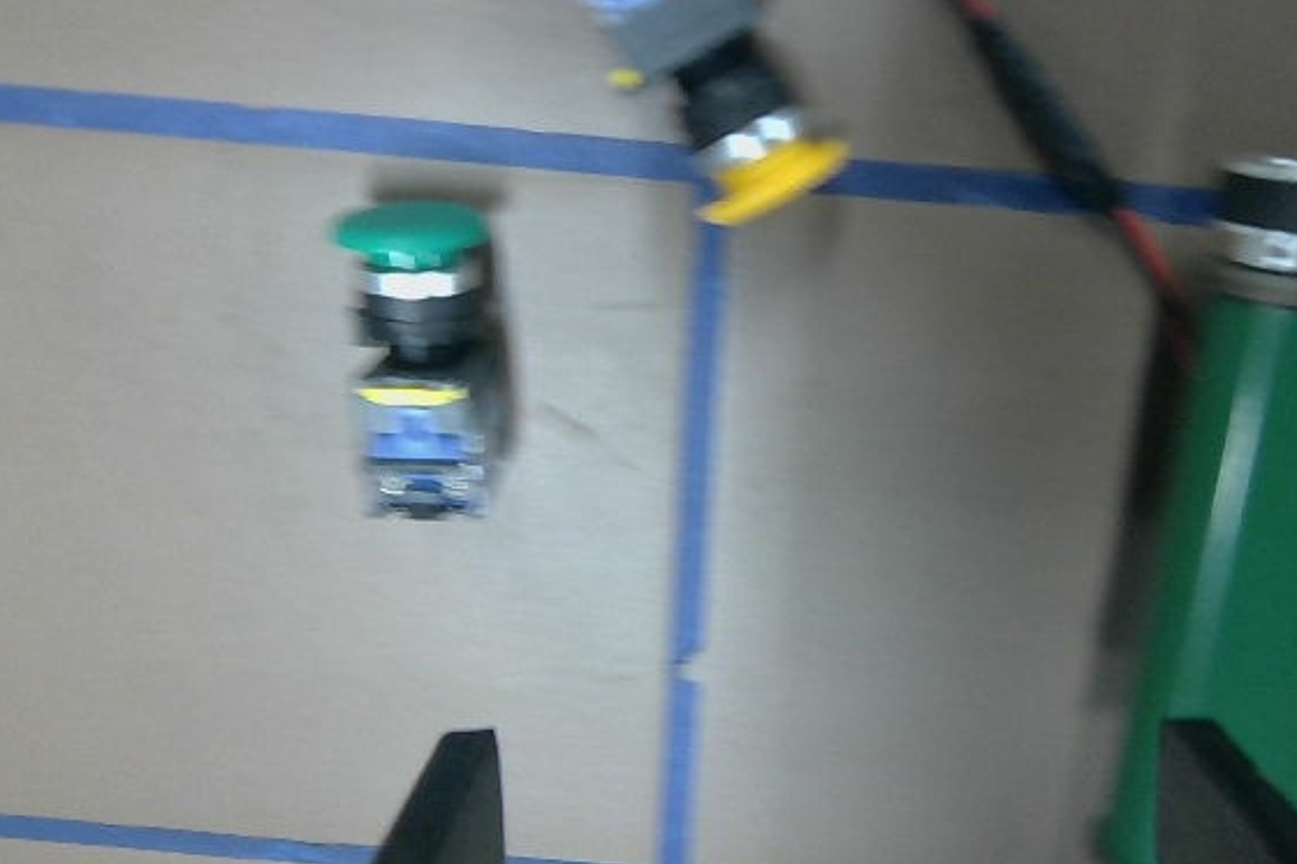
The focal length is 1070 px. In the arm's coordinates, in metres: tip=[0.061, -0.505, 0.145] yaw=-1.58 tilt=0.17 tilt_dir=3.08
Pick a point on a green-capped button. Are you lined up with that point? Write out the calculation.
Green-capped button: at (408, 232)
Spot straight below the gripper: (786, 416)
Error right in the image ≈ -0.092 m
Error up in the image ≈ 0.060 m
Image right, in the arm's axes = (cos(yaw), sin(yaw)) = (cos(-1.58), sin(-1.58)) = (-0.009, -1.000)
Image up, in the arm's axes = (-sin(yaw), cos(yaw)) = (1.000, -0.009)
Move = error right × image right + error up × image up = -0.092 × (-0.009, -1.000) + 0.060 × (1.000, -0.009) = (0.061, 0.091) m
New position = tip + move = (0.061, -0.505) + (0.061, 0.091) = (0.122, -0.414) m
Length of the move = √(0.061² + 0.091²) = 0.110 m
Lined up (within 0.02 m)? 0.110 ≥ 0.02, so no
